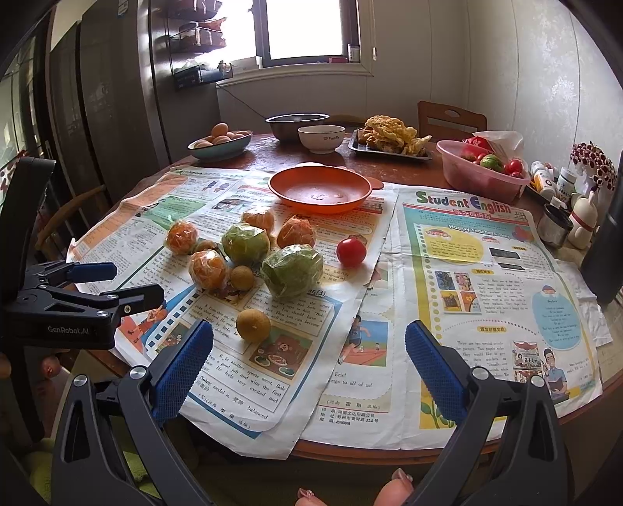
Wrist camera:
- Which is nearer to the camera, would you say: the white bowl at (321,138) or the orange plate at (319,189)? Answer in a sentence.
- That's the orange plate.
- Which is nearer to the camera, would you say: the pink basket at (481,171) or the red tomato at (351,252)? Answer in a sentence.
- That's the red tomato.
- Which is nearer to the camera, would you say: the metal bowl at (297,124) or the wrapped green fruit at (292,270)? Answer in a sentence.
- That's the wrapped green fruit.
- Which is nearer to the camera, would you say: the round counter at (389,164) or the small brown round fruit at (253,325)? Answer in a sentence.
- That's the small brown round fruit.
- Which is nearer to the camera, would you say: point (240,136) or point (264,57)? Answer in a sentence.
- That's point (240,136).
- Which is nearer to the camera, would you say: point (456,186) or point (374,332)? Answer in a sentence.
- That's point (374,332).
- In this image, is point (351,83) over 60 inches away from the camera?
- Nope
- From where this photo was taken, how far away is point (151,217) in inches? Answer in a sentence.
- Point (151,217) sits about 13 inches away.
